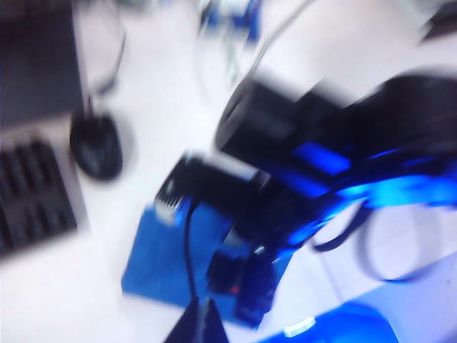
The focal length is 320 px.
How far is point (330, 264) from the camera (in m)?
0.424
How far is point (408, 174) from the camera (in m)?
0.155
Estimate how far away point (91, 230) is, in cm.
41.8
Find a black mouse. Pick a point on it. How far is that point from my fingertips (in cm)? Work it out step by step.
Where the fingertips would meet: pixel (202, 302), depth: about 9.5 cm
Black mouse: pixel (94, 139), depth: about 42.5 cm
Ahead = object depth - fingertip depth = 42.5 - 9.5 = 33.0 cm
Right of the fingertips: about -17.4 cm
Down from the fingertips: about -8.1 cm
Total distance = sqrt(ahead^2 + right^2 + down^2) = sqrt(33.0^2 + (-17.4)^2 + (-8.1)^2) = 38.2 cm
